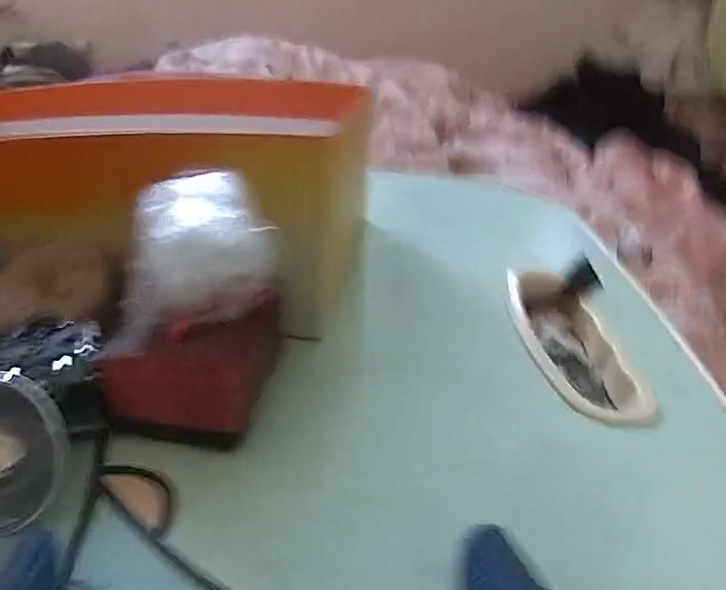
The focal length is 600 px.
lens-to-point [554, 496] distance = 143mm
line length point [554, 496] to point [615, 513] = 18mm
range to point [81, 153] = 186mm
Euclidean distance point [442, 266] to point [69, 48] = 1471mm
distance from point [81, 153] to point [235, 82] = 128mm
